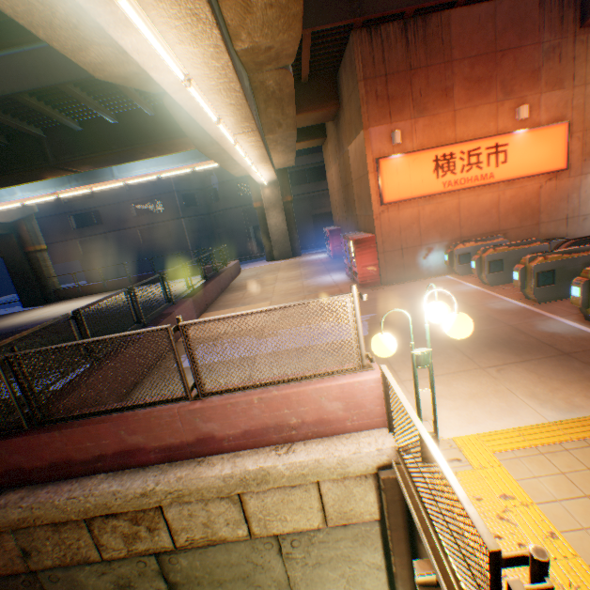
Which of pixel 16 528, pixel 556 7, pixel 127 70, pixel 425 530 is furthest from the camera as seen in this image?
pixel 556 7

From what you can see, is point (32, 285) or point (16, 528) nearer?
point (16, 528)

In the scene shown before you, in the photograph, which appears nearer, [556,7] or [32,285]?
[556,7]

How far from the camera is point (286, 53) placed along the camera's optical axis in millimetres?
7388

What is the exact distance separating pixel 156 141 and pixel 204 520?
1499cm

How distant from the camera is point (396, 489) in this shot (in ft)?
13.7

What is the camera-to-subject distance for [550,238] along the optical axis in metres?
11.7

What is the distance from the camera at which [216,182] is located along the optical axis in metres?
34.6

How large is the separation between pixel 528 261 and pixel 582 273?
152 cm

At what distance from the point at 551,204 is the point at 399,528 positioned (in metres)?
12.8

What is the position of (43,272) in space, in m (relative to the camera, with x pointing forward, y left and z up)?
(25.78, 21.62, 1.90)

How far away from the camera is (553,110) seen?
10600mm

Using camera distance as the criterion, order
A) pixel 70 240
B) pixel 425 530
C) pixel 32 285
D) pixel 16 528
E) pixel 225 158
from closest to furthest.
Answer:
pixel 425 530 < pixel 16 528 < pixel 225 158 < pixel 32 285 < pixel 70 240

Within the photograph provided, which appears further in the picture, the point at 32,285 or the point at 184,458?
the point at 32,285

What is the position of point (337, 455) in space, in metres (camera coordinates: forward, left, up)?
(4.16, -0.59, -2.21)

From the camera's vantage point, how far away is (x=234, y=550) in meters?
4.84

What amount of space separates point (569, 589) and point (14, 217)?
32775 millimetres

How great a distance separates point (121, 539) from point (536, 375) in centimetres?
721

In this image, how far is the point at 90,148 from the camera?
45.9 ft

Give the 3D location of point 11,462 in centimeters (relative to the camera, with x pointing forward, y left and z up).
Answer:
(458, 432, -256)

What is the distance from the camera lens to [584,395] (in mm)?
4437

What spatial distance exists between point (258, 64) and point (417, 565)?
10.5 m

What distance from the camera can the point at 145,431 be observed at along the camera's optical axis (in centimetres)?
447
